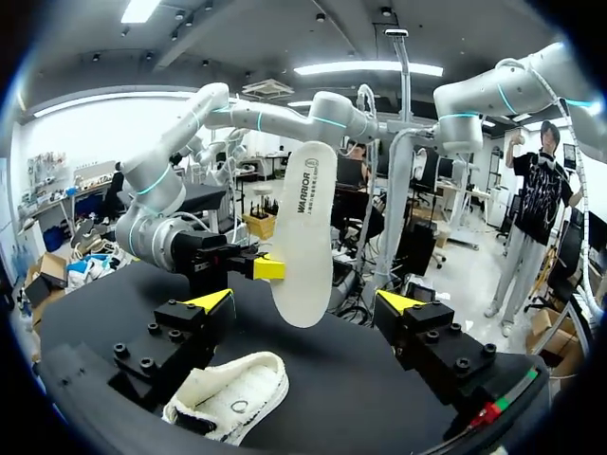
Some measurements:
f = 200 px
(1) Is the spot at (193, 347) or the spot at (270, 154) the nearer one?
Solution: spot at (193, 347)
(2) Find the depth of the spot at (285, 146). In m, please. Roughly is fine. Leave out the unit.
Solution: 6.5
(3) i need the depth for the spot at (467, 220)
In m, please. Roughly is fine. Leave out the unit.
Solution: 3.3
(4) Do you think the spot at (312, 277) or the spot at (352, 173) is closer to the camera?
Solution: spot at (312, 277)
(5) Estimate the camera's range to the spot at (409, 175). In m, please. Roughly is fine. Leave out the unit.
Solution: 0.9
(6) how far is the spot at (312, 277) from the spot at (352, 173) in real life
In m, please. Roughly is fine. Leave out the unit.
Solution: 1.4
